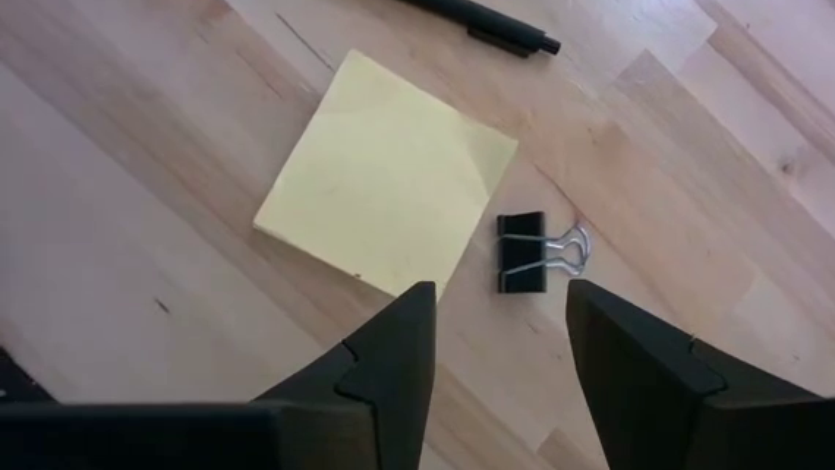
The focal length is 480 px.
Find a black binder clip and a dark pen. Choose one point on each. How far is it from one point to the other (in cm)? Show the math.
Black binder clip: pixel (525, 262), depth: about 19.4 cm
Dark pen: pixel (492, 27), depth: about 21.1 cm
Offset across the image: about 10.4 cm
Depth offset = 21.1 - 19.4 = 1.7 cm
Straight-line distance = sqrt(offset across the image^2 + depth offset^2) = sqrt(10.4^2 + 1.7^2) = 10.5 cm
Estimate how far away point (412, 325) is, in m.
0.080
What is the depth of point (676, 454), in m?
0.065
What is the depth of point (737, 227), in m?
0.229
